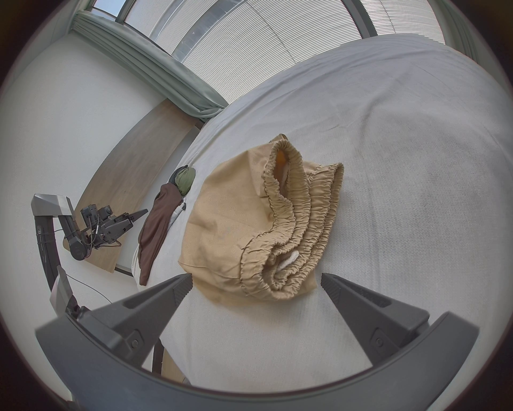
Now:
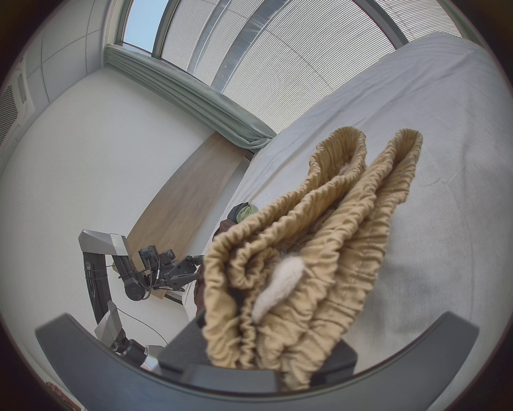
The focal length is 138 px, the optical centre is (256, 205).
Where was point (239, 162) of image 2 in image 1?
[188, 130]
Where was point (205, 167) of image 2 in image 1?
[152, 134]
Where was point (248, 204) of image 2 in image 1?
[187, 166]
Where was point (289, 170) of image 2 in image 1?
[226, 134]
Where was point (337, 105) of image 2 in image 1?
[283, 79]
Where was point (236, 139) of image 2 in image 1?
[187, 106]
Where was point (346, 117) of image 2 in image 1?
[285, 88]
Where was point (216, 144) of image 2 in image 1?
[165, 112]
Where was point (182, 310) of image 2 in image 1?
[134, 283]
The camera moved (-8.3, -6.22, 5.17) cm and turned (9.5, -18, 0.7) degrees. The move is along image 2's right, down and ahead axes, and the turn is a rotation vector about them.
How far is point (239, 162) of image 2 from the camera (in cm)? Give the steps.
Same point in image 1: (188, 130)
Lens distortion: too large to triangulate
Depth by eye ≈ 130.2 cm
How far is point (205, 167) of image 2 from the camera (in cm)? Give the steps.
Same point in image 1: (152, 134)
Lens distortion: too large to triangulate
Depth by eye ≈ 110.8 cm
